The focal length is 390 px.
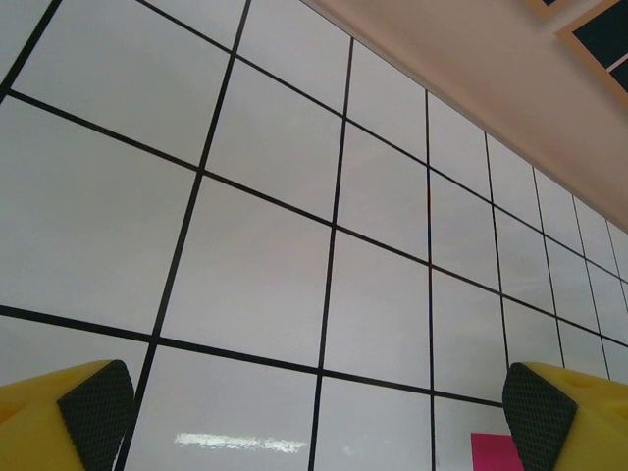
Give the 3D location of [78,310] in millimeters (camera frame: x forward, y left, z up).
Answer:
(176, 107, -33)

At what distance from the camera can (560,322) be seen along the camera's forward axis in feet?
1.37

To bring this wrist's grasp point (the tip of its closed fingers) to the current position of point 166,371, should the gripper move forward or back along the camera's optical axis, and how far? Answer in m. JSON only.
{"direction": "forward", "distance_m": 0.095}

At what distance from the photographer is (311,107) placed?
302mm

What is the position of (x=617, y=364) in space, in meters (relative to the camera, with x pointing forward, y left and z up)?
(0.465, -0.370, -0.153)

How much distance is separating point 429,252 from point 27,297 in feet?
0.90

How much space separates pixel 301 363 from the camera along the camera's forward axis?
23.1 centimetres

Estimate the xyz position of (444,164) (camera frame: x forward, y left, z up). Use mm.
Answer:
(382, -131, 72)

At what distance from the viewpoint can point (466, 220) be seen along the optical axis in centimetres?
37.4

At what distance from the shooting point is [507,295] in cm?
37.5

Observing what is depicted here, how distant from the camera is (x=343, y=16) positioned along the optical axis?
362 mm

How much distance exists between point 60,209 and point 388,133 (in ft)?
0.85

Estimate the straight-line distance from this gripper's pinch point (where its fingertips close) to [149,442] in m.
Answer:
0.13

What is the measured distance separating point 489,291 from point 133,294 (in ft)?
1.00

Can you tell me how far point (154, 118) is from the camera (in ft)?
0.74

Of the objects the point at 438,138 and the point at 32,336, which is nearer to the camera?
the point at 32,336

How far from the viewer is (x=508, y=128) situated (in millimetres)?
485

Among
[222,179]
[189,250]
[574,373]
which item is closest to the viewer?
[574,373]

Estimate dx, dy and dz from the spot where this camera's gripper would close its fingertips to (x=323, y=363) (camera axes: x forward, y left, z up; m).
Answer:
(0.145, -0.005, -0.043)

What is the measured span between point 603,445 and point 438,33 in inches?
16.12

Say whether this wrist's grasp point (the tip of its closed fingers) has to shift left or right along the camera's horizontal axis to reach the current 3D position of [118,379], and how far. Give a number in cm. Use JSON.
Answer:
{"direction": "left", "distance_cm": 4.7}

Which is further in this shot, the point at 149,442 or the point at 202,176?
the point at 202,176

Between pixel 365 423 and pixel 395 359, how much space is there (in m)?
0.05

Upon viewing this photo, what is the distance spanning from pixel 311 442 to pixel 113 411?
15.8 centimetres

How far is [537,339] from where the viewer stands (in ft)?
1.25

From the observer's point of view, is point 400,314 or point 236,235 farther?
point 400,314

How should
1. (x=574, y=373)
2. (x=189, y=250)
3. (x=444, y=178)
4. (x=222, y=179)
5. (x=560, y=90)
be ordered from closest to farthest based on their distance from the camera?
(x=574, y=373)
(x=189, y=250)
(x=222, y=179)
(x=444, y=178)
(x=560, y=90)
